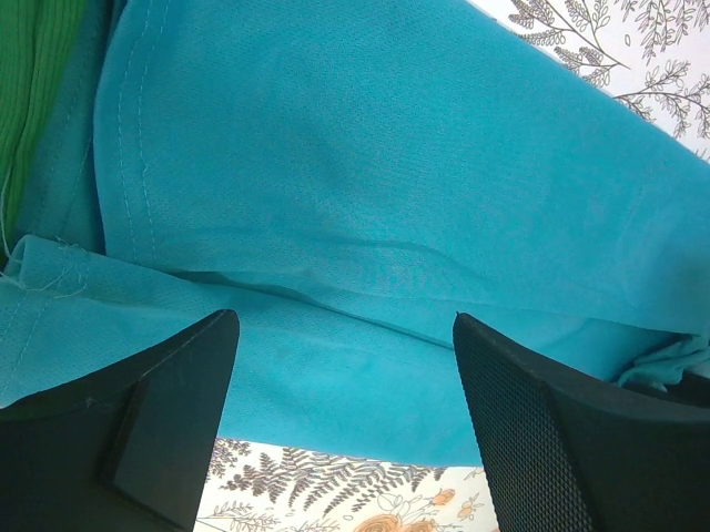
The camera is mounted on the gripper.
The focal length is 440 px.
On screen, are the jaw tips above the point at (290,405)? yes
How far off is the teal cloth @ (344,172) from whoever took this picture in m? 0.180
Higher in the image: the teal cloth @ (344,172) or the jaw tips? the teal cloth @ (344,172)
